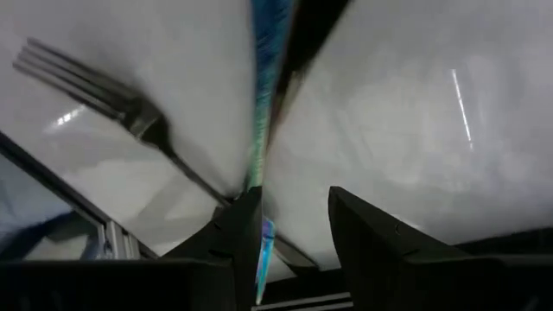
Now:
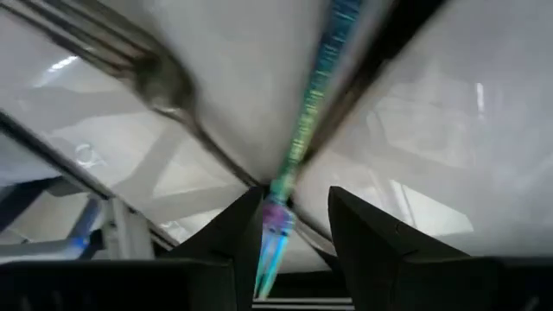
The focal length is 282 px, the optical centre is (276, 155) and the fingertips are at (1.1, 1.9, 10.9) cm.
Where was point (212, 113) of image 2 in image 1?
[185, 145]
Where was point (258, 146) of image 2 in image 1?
[225, 170]
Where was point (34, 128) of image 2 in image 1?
[54, 168]
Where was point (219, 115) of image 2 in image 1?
[191, 147]
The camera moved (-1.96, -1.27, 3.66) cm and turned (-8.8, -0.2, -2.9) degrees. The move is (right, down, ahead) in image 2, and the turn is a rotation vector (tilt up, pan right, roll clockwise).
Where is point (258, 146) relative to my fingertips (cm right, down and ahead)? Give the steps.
Same point in image 1: (225, 170)
Lens distortion: small
With the camera's turn undone = (225, 170) rotated by (8.8, 0.2, 2.9) degrees = (226, 124)
Parallax in x = 226 - 258 = -32 px
Pixels from centre = 226 - 276 = -50 px
Depth = (focal length * move right - pixels from centre * move ahead) / parallax = (282 * (-1.96) - (-50) * 3.66) / (-32) = (-552.72 - (-183)) / (-32) = -369.72 / (-32) = 11.6 cm
Right of the camera = (x - centre x) * depth / focal length = (258 - 276) * 11.6 / 282 = -0.7 cm
Down from the camera = (y - centre y) * depth / focal length = (146 - 155) * 11.6 / 282 = -0.4 cm
From the fingertips = (right, down, depth) - fingertips = (-0.7, -0.4, 11.6) - (1.1, 1.9, 10.9) = (-1.8, -2.3, 0.7) cm
Between the fingers? no
